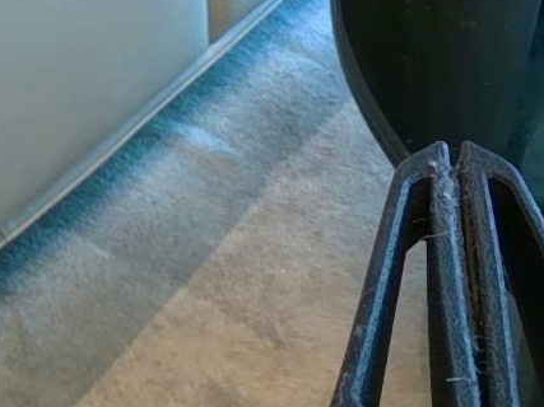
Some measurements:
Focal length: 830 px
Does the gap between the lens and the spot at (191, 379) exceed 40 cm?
Yes.

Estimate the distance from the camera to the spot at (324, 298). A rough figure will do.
Approximately 101 cm.

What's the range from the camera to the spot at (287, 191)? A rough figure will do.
114 cm or so.

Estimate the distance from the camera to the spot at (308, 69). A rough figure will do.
Estimated at 131 cm.

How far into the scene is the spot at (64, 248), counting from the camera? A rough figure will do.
I'd estimate 109 cm.

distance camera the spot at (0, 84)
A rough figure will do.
The spot at (0, 84) sits about 81 cm away.

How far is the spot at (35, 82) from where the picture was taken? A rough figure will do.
About 85 cm from the camera.

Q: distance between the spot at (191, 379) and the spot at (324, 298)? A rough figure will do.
About 18 cm apart.

